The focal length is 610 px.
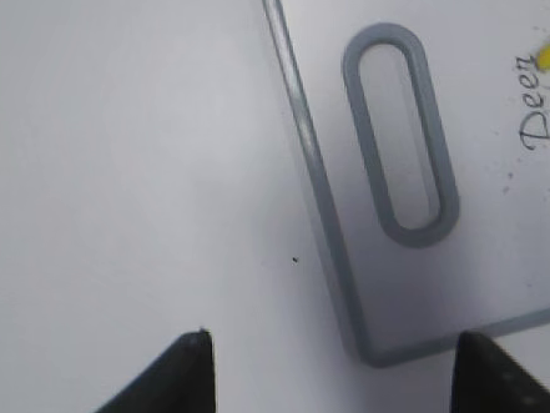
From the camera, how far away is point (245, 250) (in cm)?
30.9

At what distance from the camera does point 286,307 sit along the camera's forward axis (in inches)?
12.30

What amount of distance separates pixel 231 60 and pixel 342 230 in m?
0.097

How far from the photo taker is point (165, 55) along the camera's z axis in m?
0.295

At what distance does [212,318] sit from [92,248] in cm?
6.8

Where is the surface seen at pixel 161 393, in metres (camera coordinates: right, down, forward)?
(-0.017, 0.028, 0.093)

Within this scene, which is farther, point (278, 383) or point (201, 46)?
point (278, 383)

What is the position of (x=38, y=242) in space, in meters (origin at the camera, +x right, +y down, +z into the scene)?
(-0.115, 0.018, 0.312)

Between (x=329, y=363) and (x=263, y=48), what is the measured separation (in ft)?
0.532

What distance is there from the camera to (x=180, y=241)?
1.015 ft

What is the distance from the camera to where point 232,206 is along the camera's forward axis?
30.5 cm

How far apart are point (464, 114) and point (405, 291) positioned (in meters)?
0.092

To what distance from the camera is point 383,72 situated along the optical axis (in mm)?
291

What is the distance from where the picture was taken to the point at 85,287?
315mm

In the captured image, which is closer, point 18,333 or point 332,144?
point 332,144

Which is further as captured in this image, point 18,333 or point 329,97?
point 18,333

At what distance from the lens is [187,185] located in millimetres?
305

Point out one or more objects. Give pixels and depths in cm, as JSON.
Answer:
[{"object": "bare white table", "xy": [85, 149], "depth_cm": 30.4}]
